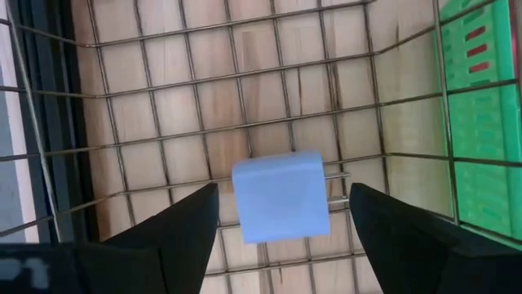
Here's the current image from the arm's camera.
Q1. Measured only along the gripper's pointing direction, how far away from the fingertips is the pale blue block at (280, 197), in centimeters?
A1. The pale blue block at (280, 197) is 1.6 cm ahead.

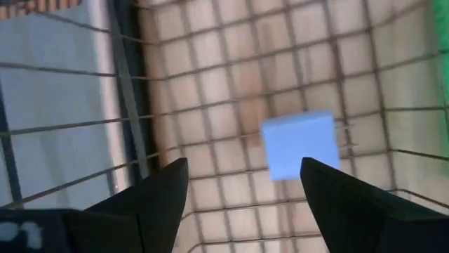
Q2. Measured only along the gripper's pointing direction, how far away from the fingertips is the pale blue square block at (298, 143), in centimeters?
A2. The pale blue square block at (298, 143) is 4.1 cm ahead.

